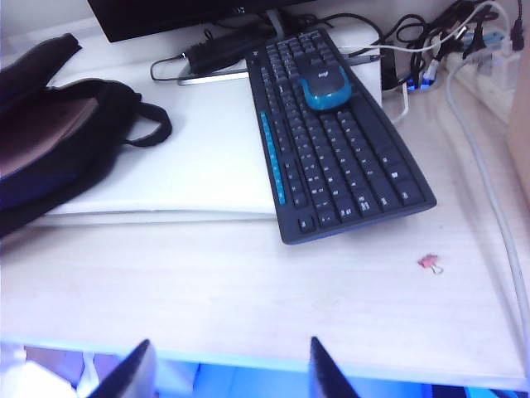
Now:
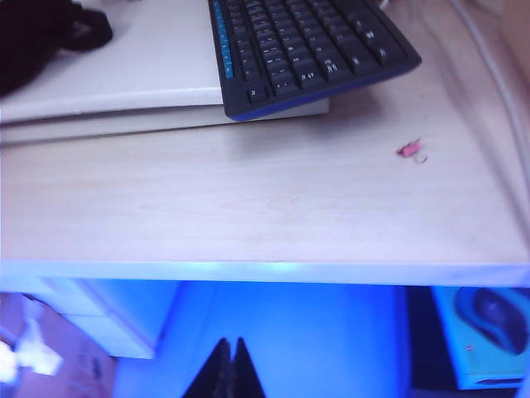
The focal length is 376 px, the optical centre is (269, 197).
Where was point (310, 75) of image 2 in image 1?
[348, 211]
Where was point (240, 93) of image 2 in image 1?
[293, 222]
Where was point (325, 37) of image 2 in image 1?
[357, 171]
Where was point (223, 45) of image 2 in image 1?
[273, 166]
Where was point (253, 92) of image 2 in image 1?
[304, 223]
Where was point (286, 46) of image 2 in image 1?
[326, 177]
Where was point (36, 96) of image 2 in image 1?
[115, 193]
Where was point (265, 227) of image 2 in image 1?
[312, 327]
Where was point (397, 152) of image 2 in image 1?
[418, 263]
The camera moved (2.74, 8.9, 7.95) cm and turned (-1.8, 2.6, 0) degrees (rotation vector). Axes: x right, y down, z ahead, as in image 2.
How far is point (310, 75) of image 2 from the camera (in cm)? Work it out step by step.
In image 1: (348, 211)
Lens distortion: small
With the camera's turn undone = (348, 211) rotated by (1.8, -2.6, 0) degrees = (330, 199)
Disparity in y = 199 − 75 = 124 px
Pixels from centre = 199 − 197 = 2 px
Depth = (focal length × move down − pixels from centre × move ahead) / disparity = (376 × 8.9 − 2 × 7.95) / 124 = (3346.4 − 15.9) / 124 = 3330.5 / 124 = 26.9 cm
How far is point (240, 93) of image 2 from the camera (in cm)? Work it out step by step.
In image 1: (293, 222)
Lens distortion: small
With the camera's turn undone = (293, 222) rotated by (1.8, -2.6, 0) degrees = (276, 210)
Disparity in y = 210 − 93 = 117 px
Pixels from centre = 210 − 197 = 13 px
Depth = (focal length × move down − pixels from centre × move ahead) / disparity = (376 × 8.9 − 13 × 7.95) / 117 = (3346.4 − 103.35) / 117 = 3243.05 / 117 = 27.7 cm
